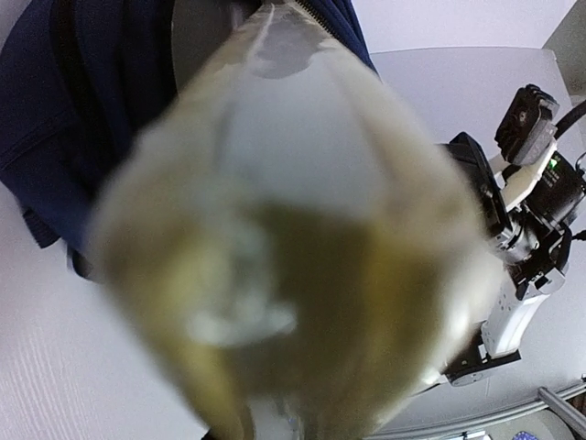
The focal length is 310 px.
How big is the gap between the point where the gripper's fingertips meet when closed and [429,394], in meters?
0.813

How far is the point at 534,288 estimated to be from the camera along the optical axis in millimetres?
255

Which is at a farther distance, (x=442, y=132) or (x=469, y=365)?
(x=442, y=132)

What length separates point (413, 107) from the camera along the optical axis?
757 mm

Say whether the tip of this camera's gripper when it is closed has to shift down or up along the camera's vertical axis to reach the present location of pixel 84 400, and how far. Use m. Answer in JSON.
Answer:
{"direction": "down", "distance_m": 0.085}

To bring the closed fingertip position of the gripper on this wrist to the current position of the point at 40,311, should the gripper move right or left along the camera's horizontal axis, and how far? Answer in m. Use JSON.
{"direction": "left", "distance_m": 0.160}

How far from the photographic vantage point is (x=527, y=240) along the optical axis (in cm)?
23.2

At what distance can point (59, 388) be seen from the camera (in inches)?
5.91

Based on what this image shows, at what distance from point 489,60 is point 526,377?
0.921 metres

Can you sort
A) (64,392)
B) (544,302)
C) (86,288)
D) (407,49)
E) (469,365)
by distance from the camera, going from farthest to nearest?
(407,49)
(544,302)
(469,365)
(86,288)
(64,392)

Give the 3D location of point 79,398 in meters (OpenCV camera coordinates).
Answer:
(-0.149, 0.133, 0.164)

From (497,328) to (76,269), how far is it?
1.629ft

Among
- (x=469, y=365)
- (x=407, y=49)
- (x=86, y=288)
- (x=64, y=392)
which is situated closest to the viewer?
(x=64, y=392)

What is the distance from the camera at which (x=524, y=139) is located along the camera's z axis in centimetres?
16.6

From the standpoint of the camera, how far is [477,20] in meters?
0.601

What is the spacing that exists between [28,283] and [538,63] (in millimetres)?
1196

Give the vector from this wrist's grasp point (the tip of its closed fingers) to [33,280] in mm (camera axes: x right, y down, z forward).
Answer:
(-164, -9, 60)

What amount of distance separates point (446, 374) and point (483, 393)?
1.395 ft

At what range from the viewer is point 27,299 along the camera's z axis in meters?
0.145

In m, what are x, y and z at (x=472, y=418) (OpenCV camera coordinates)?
(0.518, 0.565, 0.629)

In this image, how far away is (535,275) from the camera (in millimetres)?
247

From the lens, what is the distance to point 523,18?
55.5 cm

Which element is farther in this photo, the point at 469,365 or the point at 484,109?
the point at 484,109

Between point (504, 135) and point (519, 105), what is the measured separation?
2.6 cm

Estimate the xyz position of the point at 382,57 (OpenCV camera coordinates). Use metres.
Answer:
(0.278, -0.450, 0.789)

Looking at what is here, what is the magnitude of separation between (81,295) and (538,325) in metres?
0.976

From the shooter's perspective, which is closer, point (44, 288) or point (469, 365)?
point (44, 288)
